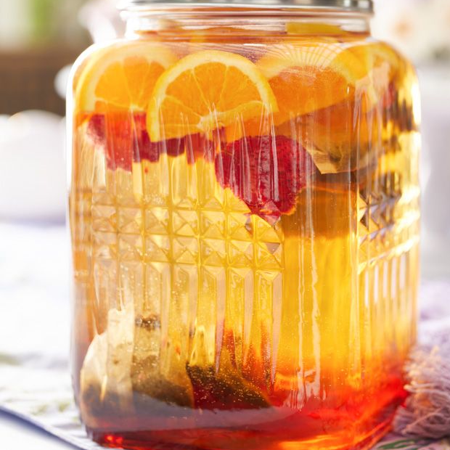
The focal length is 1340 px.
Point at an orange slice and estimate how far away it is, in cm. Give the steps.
Pixel: (207, 94)
Edges: (148, 112), (266, 80)
Size in pixels = √((266 - 148)² + (112 - 80)²) = 122 px
Actual size ≈ 5.9 cm
Depth = focal length × actual size / size in pixels = 1340 × 5.9 / 122 = 64.8 cm
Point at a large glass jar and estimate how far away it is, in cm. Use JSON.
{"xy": [245, 221], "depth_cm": 64.4}
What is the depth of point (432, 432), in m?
0.69
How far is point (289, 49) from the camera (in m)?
0.65
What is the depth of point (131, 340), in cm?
67.0
